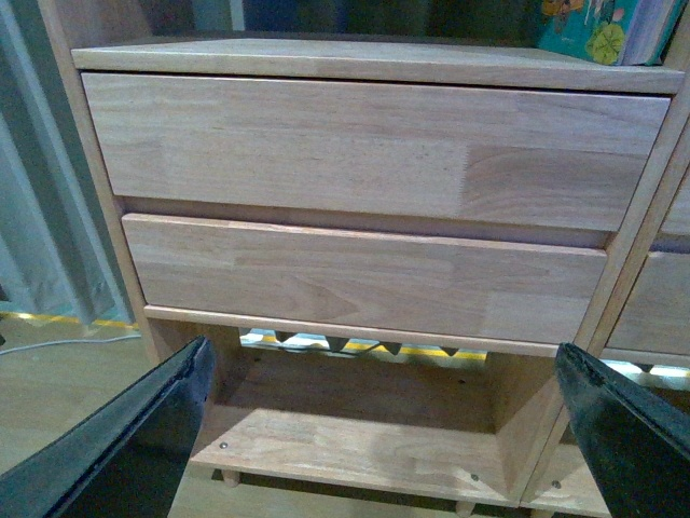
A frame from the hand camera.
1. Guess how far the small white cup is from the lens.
I don't see the small white cup anywhere in the frame.
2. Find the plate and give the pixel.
I'd need a view that shows the plate, and this one doesn't.
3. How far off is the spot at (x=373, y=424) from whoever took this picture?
Approx. 82.9cm
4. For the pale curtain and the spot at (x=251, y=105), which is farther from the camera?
The pale curtain
